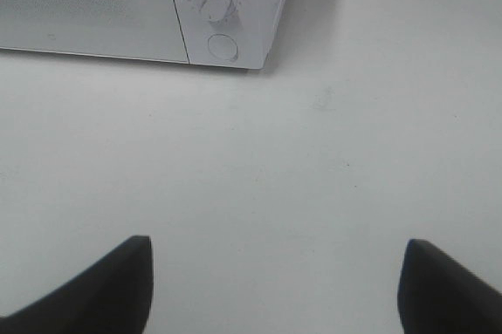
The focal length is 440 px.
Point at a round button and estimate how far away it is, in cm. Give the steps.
Pixel: (222, 45)
Endpoints: (208, 44), (237, 50)
Size in the image = √((237 − 208)² + (50 − 44)²) = 30 px
Real size ≈ 3.4 cm
Depth = focal length × real size / size in the image = 440 × 3.4 / 30 = 49.9 cm
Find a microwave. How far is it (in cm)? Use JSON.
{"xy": [208, 14], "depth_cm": 45.3}
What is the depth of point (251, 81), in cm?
53.3
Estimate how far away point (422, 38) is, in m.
0.57
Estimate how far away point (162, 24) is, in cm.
49.2
